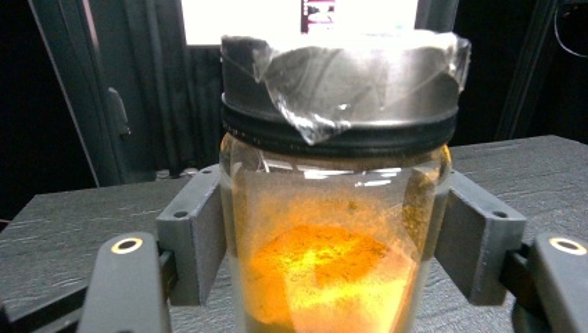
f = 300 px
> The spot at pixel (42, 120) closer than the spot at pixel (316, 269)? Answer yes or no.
No.
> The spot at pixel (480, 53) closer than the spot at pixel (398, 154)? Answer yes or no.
No.
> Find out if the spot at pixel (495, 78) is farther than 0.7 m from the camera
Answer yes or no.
Yes.
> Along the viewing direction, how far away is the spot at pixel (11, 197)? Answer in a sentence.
Its depth is about 1.2 m.
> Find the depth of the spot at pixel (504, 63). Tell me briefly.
Estimated at 1.2 m.
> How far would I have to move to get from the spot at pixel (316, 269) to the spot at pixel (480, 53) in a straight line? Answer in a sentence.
I'd say 1.5 m.
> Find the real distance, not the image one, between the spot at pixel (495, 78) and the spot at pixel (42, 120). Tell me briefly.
1.8 m
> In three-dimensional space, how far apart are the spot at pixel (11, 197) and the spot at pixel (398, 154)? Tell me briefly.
Close to 1.7 m.
